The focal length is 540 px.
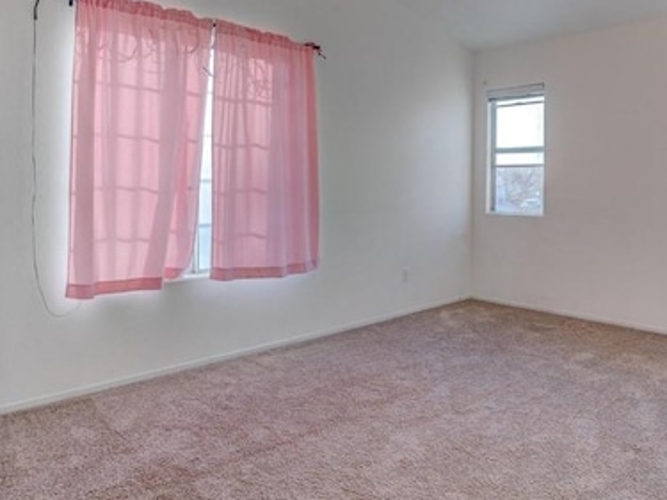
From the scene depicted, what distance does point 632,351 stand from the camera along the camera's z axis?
3912 millimetres

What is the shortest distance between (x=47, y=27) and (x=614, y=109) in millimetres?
4250

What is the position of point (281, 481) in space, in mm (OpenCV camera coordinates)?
(-208, 943, 2309)

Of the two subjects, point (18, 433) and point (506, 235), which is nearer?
point (18, 433)

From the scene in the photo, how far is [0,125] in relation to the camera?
9.23ft

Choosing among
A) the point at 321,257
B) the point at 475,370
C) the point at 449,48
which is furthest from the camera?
the point at 449,48

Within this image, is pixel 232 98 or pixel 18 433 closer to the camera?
pixel 18 433

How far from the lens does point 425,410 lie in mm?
2984

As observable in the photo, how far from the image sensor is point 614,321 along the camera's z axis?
4.60 metres

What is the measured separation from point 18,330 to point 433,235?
348cm

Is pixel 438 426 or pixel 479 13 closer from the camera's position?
pixel 438 426

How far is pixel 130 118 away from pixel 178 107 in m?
0.30

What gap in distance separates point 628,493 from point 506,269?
3.33 metres

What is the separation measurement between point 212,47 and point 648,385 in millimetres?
3475

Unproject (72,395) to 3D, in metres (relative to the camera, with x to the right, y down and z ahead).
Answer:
(-1.48, 0.81, 3.18)

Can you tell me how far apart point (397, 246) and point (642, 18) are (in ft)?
9.09

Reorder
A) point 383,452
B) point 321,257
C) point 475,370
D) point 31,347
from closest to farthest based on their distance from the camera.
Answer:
1. point 383,452
2. point 31,347
3. point 475,370
4. point 321,257

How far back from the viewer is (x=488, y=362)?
374 cm

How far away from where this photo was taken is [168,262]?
3430 mm

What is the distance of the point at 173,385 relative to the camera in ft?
11.1

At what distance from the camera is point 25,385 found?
303 cm

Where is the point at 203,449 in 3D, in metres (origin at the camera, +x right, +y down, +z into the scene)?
(-0.59, 0.91, 2.59)

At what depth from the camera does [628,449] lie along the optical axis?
251cm
